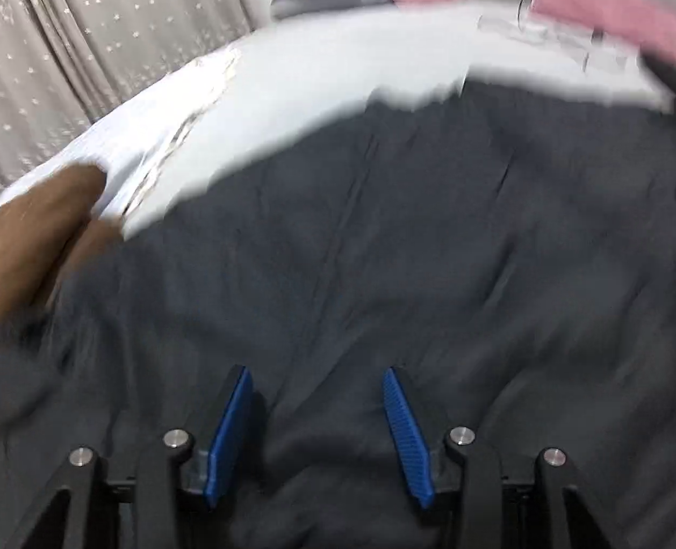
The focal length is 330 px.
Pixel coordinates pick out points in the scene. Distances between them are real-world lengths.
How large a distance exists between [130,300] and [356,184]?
0.537 ft

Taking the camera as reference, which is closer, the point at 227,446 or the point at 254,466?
the point at 227,446

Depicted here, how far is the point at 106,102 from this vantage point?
1.164 meters

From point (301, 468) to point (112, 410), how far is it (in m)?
0.105

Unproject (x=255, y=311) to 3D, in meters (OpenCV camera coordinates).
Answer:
(-0.042, 0.019, 0.164)

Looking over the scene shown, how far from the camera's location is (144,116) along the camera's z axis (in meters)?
0.533

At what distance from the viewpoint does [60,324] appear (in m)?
0.165

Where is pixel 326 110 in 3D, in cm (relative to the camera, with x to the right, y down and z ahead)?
(-1.0, -18.2, 33.2)

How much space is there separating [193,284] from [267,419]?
0.096 m

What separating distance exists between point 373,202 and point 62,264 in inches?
9.72

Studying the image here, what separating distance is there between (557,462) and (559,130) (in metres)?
0.285

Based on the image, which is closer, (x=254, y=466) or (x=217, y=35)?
(x=254, y=466)

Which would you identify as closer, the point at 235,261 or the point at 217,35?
the point at 235,261

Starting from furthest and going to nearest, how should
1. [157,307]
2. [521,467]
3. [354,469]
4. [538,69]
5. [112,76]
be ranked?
[112,76]
[538,69]
[157,307]
[354,469]
[521,467]

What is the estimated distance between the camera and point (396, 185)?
0.670 ft

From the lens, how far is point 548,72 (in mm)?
361

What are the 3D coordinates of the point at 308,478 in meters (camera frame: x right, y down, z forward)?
(-0.010, 0.075, 0.104)

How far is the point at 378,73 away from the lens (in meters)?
0.393

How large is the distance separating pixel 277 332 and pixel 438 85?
350 millimetres

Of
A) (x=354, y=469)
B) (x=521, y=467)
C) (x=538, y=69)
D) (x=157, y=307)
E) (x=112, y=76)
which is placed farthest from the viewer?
(x=112, y=76)

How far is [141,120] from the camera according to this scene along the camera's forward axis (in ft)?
1.709

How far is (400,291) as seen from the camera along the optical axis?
151 millimetres

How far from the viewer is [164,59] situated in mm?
1311
